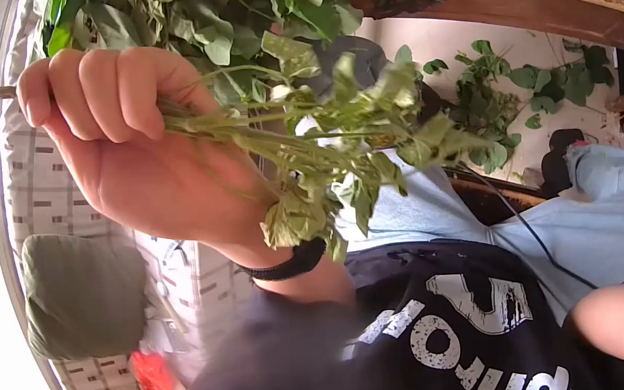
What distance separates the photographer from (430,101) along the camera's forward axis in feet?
3.12

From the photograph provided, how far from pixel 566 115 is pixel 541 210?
0.61 metres

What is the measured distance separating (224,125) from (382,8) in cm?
32.1

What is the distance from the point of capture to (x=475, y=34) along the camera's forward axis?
840mm

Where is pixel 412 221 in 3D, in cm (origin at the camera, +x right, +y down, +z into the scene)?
(13.9, 3.8, 42.9)

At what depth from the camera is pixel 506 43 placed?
806mm

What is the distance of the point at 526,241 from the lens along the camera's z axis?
0.41m

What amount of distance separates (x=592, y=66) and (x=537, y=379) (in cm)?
107.0

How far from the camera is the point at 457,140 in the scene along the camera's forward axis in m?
0.22

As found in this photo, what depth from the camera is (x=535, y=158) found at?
0.84 m

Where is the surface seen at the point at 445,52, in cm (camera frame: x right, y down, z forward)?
(42.4, -46.0, 89.5)

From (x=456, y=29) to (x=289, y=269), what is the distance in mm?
998

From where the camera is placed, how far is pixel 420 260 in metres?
0.38

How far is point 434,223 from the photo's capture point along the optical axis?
0.42 metres

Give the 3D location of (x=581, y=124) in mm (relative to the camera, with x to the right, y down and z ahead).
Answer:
(865, -213, 742)

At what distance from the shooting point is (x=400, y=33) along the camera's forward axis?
96.4cm
